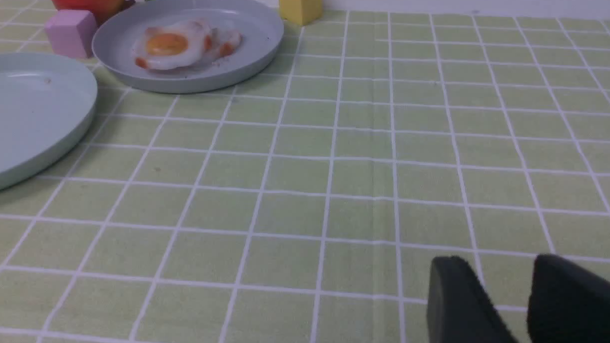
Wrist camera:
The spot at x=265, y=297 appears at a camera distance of 259mm.
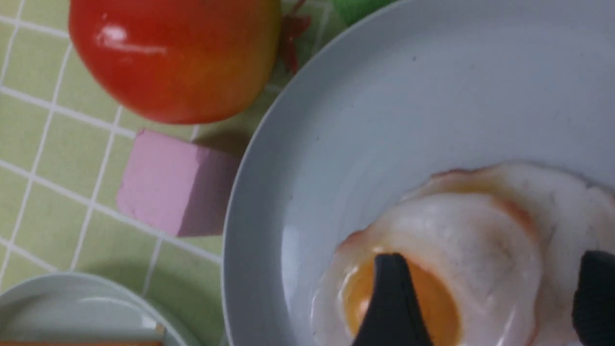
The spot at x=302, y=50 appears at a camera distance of 195mm.
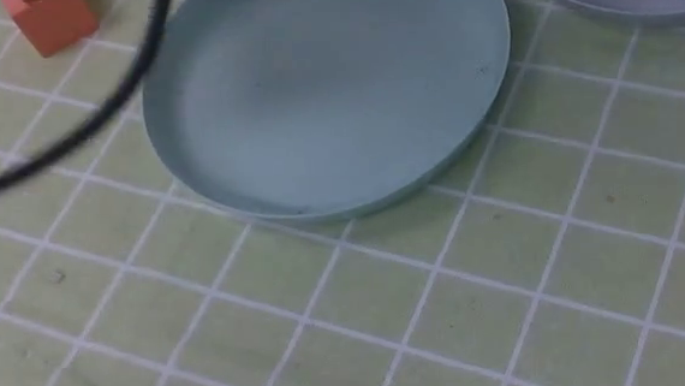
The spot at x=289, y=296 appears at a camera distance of 493mm.
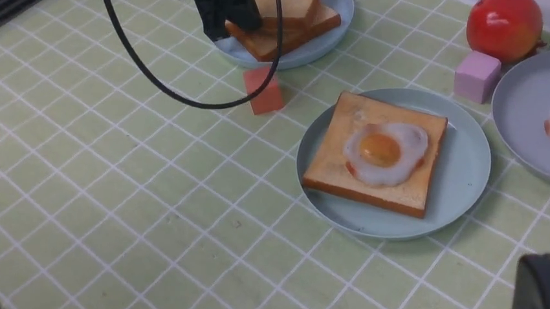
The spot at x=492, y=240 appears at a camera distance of 502mm.
